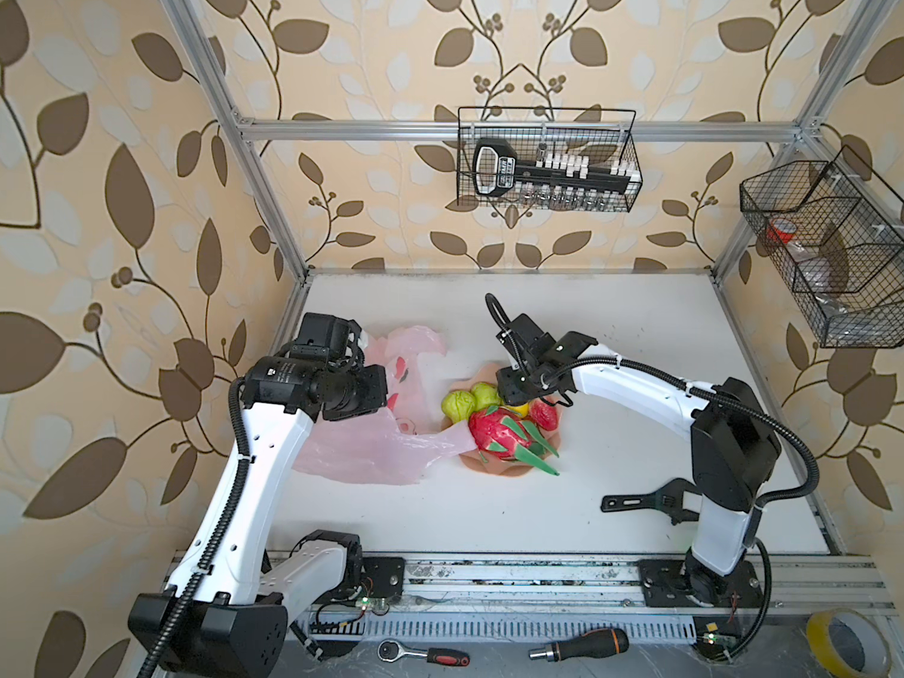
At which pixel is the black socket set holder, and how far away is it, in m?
(563, 180), 0.854 m
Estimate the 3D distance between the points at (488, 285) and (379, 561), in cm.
70.4
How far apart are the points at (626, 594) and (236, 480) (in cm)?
65.8
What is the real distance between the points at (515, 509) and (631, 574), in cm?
22.3
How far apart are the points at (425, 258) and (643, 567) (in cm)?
87.5
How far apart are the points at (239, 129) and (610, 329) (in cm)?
95.2
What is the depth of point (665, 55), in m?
0.829
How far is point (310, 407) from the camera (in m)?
0.494
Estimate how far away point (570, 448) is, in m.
0.922
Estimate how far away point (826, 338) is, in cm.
67.5
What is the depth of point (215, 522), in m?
0.407
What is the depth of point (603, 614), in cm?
72.6
